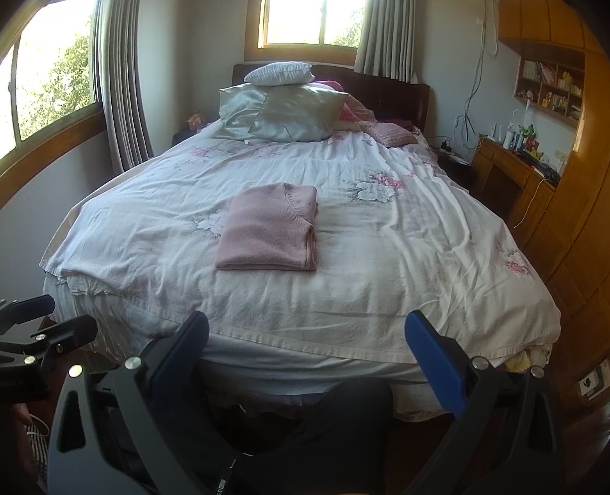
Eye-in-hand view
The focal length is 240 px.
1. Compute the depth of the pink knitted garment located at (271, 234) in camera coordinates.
536 mm
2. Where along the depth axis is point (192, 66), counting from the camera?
1720 mm
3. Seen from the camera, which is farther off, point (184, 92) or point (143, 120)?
point (184, 92)
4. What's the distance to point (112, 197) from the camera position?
634 mm
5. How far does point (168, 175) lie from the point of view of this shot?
802 mm
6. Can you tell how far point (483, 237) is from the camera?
640 mm
